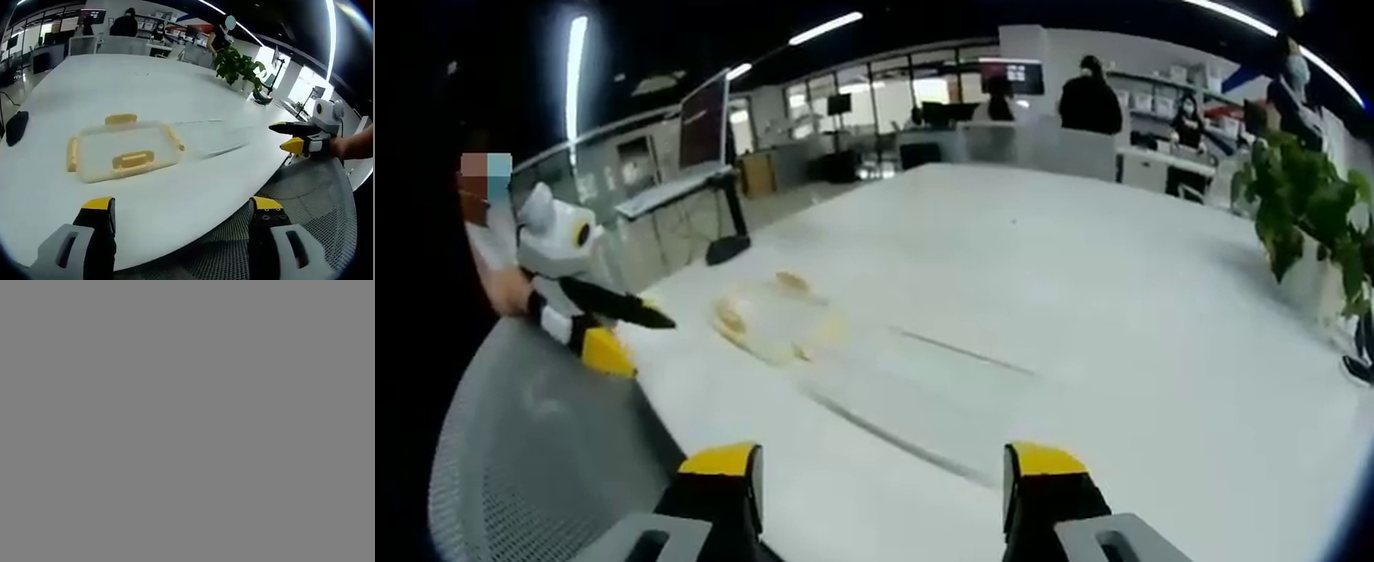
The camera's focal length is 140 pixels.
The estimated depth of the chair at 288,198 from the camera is 19 centimeters.
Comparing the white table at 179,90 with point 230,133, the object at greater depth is the white table at 179,90.
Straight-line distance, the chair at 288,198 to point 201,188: 18 centimeters.
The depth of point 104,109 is 28 centimeters.
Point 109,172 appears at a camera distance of 17 centimeters.
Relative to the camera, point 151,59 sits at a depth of 87 centimeters.
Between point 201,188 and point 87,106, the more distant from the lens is point 87,106.
